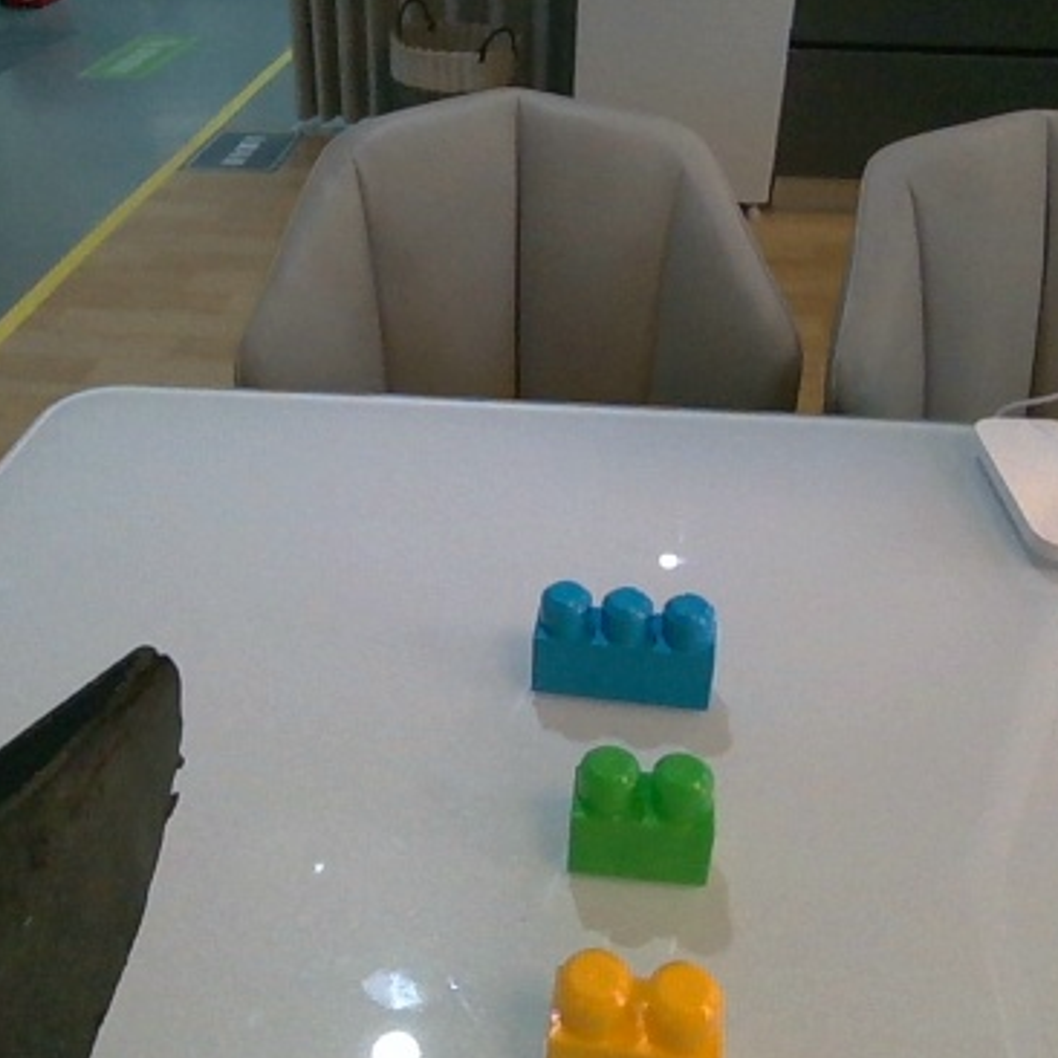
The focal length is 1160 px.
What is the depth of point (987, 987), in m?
0.470
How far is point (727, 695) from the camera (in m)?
0.622
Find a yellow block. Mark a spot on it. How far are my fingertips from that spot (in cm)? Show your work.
Where the fingertips would meet: at (641, 696), depth ~ 10.2 cm
Yellow block: at (637, 1030), depth ~ 40.4 cm
Ahead = object depth - fingertip depth = 40.4 - 10.2 = 30.2 cm
Right of the fingertips ~ 2.5 cm
Down from the fingertips ~ 18.2 cm
Straight-line distance = sqrt(ahead**2 + right**2 + down**2) = sqrt(30.2**2 + 2.5**2 + 18.2**2) = 35.3 cm
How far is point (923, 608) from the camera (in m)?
0.698
